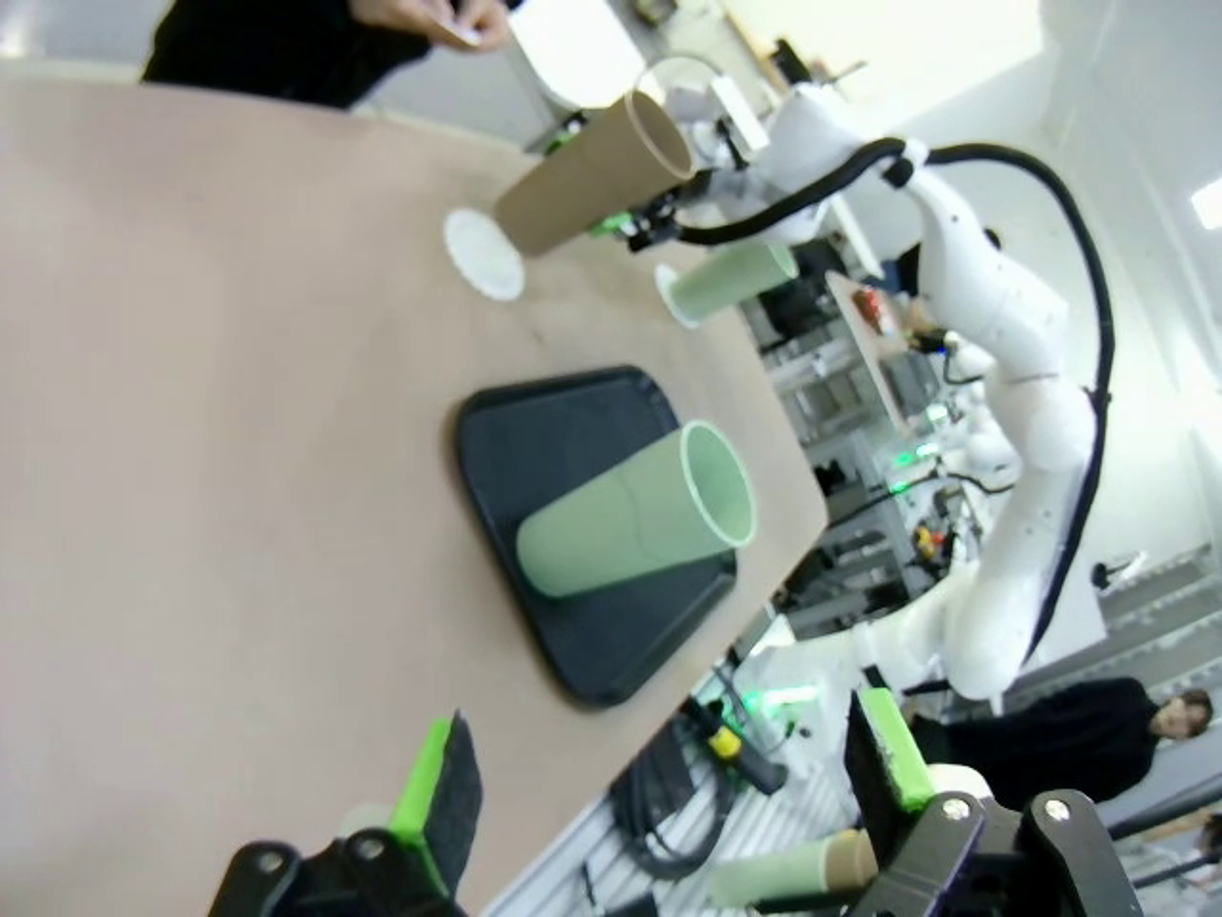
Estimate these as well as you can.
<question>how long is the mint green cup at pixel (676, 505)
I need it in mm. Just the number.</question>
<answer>173</answer>
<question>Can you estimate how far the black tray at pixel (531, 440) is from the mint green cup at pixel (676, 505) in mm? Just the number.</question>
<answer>192</answer>
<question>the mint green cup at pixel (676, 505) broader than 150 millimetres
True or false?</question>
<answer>False.</answer>
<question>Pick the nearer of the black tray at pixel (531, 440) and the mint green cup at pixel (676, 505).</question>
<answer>mint green cup</answer>
